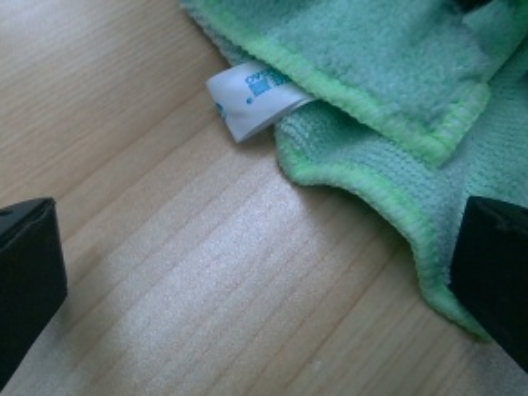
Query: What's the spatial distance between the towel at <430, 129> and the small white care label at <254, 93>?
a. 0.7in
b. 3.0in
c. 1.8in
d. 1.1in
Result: c
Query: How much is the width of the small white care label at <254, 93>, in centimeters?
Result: 2.1cm.
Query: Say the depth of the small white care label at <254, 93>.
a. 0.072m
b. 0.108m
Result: b
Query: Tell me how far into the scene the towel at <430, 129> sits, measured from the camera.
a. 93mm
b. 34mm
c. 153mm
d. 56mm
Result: a
